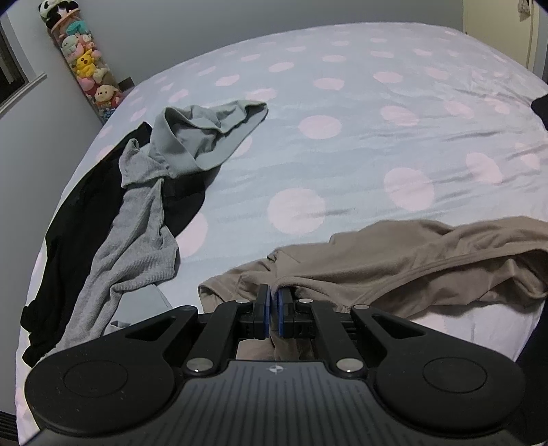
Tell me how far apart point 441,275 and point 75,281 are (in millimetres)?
480

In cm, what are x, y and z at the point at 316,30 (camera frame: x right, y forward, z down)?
(17.8, 84.3, -85.1)

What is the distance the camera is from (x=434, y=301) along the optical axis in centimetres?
18.4

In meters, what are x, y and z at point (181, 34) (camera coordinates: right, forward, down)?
(-0.668, 1.328, -1.375)

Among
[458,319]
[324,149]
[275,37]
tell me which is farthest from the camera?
[275,37]

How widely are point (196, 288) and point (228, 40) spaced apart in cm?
182.1

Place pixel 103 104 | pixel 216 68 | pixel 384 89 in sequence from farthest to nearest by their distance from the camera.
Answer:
pixel 103 104 → pixel 216 68 → pixel 384 89

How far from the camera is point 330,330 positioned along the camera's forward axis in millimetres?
79

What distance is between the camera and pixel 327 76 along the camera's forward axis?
522 mm

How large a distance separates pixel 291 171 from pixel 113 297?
303mm

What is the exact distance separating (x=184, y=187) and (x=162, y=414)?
0.348 meters

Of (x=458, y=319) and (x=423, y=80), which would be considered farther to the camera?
(x=423, y=80)

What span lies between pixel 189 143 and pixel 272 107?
7.56 inches

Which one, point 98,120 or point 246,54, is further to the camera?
point 98,120

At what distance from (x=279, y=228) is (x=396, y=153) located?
0.210 metres

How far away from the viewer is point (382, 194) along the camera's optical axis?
12.05 inches

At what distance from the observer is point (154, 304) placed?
0.273 metres

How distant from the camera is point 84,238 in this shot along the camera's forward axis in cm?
33.7

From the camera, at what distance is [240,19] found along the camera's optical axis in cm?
130.3

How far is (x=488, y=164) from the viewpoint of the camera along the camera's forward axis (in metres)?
0.295

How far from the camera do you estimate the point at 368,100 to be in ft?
1.420

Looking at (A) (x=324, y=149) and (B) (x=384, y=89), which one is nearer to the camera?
(A) (x=324, y=149)

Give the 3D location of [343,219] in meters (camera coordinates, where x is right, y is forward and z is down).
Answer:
(0.081, 0.298, -0.012)
